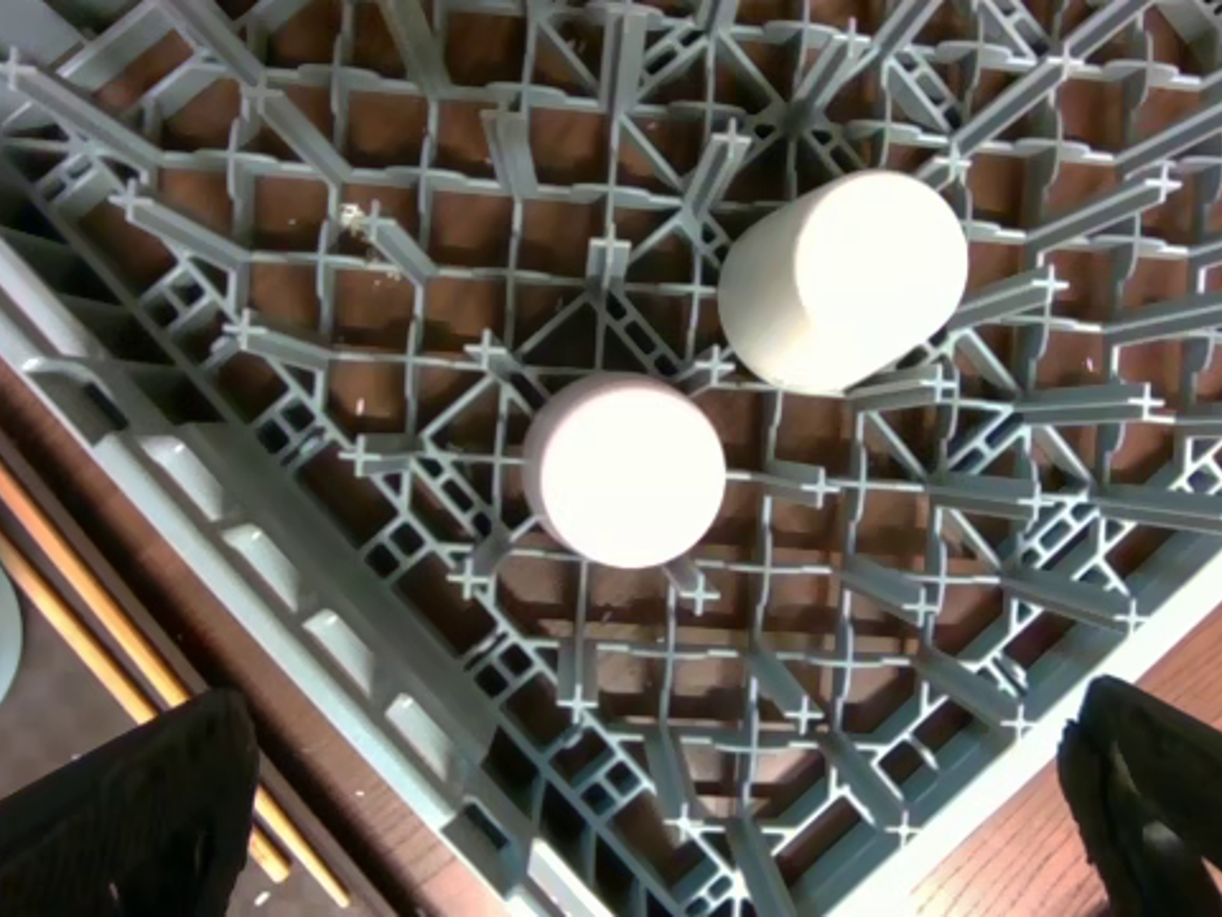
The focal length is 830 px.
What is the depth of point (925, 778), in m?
0.363
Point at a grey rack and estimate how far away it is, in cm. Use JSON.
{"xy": [1195, 156], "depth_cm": 35.8}
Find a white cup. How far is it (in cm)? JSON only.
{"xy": [843, 271], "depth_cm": 25.7}
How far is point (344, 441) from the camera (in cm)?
33.6
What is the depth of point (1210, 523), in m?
0.331
